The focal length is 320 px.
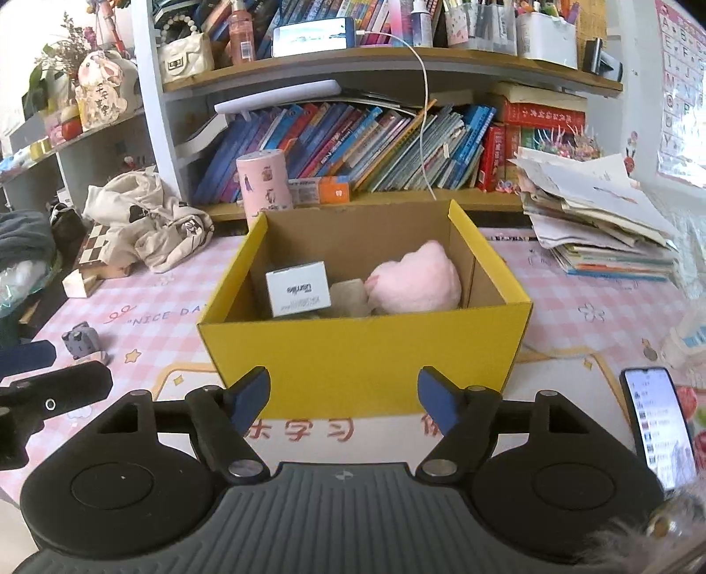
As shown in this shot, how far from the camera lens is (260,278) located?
1.184 feet

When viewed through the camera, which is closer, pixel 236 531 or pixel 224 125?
pixel 236 531

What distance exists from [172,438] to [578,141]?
0.85m

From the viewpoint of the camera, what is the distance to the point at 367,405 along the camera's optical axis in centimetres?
27.3

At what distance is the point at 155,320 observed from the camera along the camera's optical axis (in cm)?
43.3

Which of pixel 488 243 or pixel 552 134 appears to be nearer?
pixel 488 243

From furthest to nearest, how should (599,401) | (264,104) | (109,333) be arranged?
(264,104)
(109,333)
(599,401)

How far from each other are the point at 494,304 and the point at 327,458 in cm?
19.8

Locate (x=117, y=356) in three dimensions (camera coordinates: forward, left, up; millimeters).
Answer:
(370, 306, -86)

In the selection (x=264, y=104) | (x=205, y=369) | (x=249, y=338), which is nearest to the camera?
(x=249, y=338)

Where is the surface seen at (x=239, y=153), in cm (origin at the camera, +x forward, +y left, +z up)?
(63.5, 21.6, 30.0)

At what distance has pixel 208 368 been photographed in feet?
1.15

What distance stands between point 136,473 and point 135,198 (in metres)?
0.65

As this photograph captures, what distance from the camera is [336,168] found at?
64.0 cm

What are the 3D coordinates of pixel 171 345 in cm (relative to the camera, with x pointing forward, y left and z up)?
(38.5, 22.0, -6.7)

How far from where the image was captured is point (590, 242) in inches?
15.44

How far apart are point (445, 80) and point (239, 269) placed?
61.3 centimetres

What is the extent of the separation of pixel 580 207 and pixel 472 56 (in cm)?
30.7

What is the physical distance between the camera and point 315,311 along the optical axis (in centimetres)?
30.3

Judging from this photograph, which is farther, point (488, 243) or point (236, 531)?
point (488, 243)

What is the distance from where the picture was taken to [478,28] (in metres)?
0.38

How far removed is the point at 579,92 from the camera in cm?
47.0

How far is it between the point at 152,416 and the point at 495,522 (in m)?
0.08
